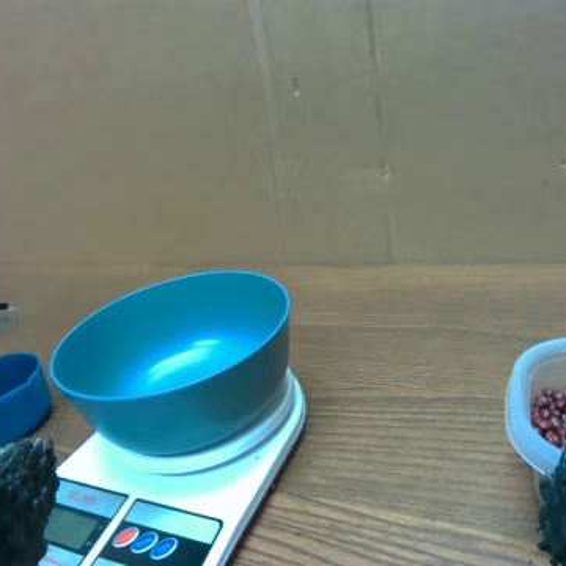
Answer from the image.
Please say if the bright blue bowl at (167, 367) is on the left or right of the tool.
left
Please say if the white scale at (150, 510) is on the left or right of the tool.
left
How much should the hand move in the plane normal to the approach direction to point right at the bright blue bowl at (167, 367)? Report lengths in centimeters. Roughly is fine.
left 12, down 17
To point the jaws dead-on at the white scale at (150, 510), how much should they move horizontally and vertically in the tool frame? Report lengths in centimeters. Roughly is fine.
left 10, down 19
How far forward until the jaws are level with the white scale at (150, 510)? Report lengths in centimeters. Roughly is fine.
15
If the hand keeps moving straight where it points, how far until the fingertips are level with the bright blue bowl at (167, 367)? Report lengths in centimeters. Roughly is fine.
28
